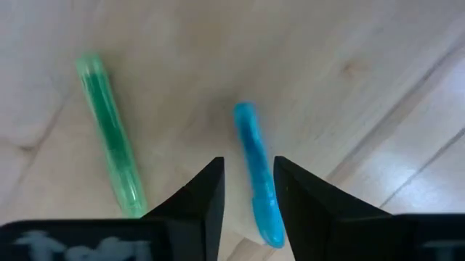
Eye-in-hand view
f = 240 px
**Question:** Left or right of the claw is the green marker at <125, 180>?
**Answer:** left

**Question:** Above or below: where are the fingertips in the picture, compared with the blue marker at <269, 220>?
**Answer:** above

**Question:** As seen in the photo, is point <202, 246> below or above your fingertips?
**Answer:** below

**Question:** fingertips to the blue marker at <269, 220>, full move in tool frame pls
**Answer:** right by 1.0 cm, then down by 3.7 cm, then forward by 0.8 cm

